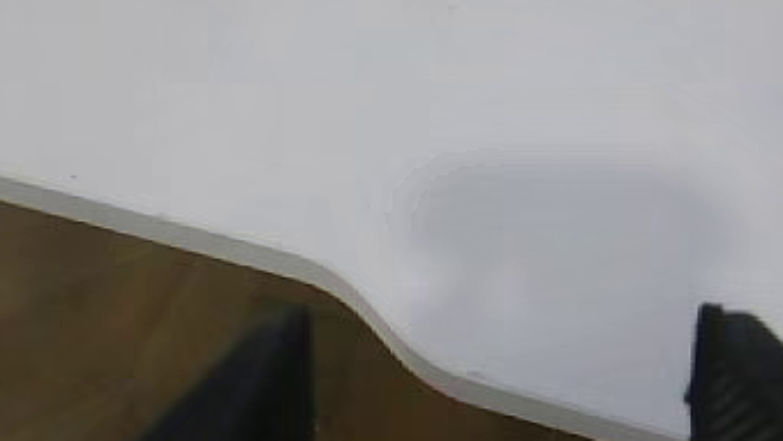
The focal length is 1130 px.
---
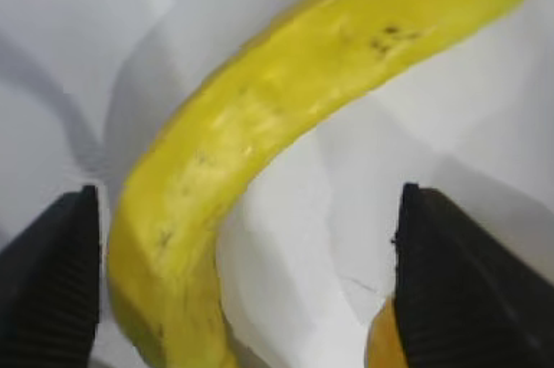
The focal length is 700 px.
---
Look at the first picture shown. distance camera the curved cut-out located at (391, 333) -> The curved cut-out located at (391, 333) lies at roughly 34.3 centimeters from the camera.
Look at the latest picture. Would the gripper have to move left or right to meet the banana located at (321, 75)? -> For alignment with the banana located at (321, 75), the direction of travel is right.
